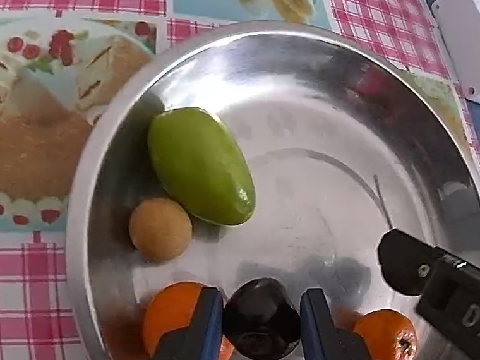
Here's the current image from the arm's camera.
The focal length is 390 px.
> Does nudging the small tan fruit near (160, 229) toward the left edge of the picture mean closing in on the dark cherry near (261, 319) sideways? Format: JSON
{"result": "no"}
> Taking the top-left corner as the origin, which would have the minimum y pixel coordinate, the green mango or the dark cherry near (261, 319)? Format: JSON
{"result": "the green mango"}
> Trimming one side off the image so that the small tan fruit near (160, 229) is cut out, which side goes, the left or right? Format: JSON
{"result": "left"}
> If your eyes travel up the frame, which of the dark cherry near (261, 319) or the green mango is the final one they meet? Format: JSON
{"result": "the green mango"}
